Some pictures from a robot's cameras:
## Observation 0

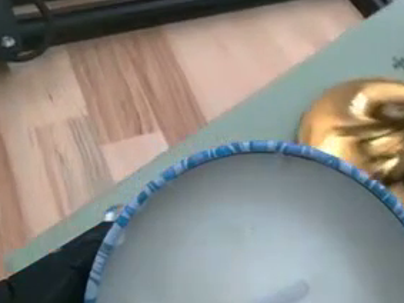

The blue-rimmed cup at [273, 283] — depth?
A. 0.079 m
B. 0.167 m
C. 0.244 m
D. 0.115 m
A
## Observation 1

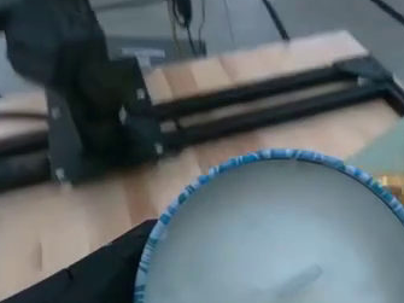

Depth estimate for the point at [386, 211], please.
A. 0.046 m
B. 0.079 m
B
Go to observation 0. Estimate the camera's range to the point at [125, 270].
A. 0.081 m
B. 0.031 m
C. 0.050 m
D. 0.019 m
A
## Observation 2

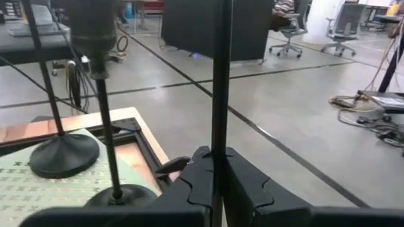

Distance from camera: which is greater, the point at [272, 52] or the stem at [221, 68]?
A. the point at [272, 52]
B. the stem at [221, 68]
A
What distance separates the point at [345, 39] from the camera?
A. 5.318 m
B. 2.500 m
A
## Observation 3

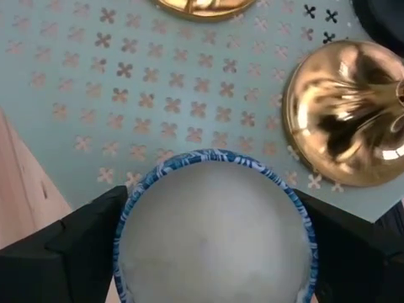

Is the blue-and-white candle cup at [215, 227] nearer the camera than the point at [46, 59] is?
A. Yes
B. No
A
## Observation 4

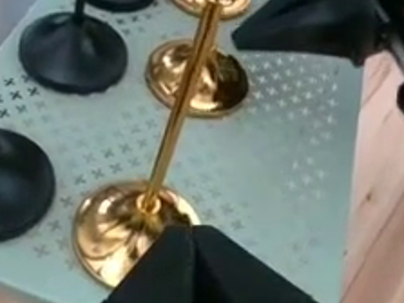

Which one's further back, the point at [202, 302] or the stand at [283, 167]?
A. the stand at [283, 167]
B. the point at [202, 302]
A
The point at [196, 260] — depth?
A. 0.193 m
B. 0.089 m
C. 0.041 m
B
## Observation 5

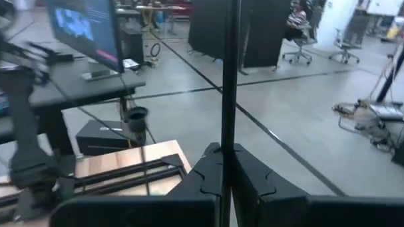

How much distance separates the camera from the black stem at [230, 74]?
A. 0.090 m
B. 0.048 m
A
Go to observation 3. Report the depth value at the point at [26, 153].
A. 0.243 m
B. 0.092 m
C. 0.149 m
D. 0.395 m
A
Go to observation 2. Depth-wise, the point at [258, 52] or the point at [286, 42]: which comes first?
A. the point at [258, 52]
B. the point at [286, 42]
A
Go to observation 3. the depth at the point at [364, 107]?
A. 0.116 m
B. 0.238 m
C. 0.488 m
A
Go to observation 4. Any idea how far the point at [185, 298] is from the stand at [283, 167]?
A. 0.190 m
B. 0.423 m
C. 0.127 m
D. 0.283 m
D
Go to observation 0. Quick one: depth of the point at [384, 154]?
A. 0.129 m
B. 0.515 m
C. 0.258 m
A
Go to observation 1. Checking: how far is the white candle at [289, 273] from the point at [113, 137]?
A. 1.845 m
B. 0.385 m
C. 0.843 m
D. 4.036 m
B
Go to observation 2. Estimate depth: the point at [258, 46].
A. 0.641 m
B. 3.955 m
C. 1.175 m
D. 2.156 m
B
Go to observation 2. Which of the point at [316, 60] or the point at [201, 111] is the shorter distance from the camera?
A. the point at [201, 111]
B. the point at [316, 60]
A
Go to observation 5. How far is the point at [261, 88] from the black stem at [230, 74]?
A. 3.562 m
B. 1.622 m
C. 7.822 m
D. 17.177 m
A
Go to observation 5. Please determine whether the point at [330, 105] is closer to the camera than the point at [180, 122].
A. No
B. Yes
A
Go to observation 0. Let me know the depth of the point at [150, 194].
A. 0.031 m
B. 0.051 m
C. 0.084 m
C
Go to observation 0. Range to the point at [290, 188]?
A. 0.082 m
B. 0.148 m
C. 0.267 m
A
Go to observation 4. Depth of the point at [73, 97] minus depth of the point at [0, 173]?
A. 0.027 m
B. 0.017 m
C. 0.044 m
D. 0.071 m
D
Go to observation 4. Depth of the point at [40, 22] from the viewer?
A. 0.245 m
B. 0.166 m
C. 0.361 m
C
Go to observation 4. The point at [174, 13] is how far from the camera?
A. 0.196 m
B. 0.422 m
B
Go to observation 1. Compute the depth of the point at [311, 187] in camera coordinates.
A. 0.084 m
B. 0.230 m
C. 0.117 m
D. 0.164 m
A
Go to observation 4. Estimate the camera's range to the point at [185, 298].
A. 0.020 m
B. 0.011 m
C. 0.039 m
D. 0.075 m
D
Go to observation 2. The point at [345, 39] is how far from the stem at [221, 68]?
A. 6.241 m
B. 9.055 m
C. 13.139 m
A
